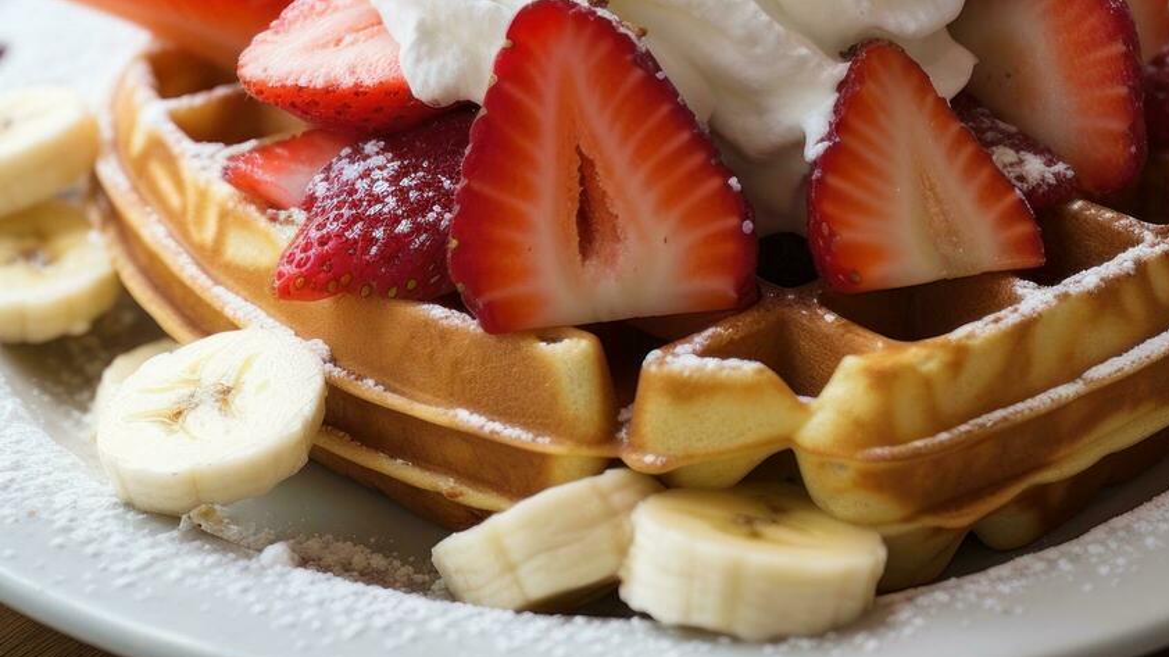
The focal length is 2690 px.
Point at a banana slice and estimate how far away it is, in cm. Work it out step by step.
Location: (750, 561)
Endpoints: (628, 553), (880, 572)
Span in the image = √((880 − 628)² + (572 − 553)²) = 253 px
Physical span ≈ 3.2 cm
Distance from the camera = focal length × physical span ÷ span in the image = 2690 × 3.2 ÷ 253 = 34.0 cm
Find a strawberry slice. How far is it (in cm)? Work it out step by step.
Location: (593, 185)
Endpoints: (518, 13), (649, 315)
Span in the image = √((649 − 518)² + (315 − 13)²) = 329 px
Physical span ≈ 4.4 cm
Distance from the camera = focal length × physical span ÷ span in the image = 2690 × 4.4 ÷ 329 = 36.0 cm
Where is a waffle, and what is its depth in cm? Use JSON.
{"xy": [771, 366], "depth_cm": 37.6}
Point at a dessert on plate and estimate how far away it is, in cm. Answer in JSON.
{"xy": [699, 99], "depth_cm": 38.4}
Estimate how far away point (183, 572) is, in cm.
34.6
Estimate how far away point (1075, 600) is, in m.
0.338
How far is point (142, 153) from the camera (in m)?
0.433
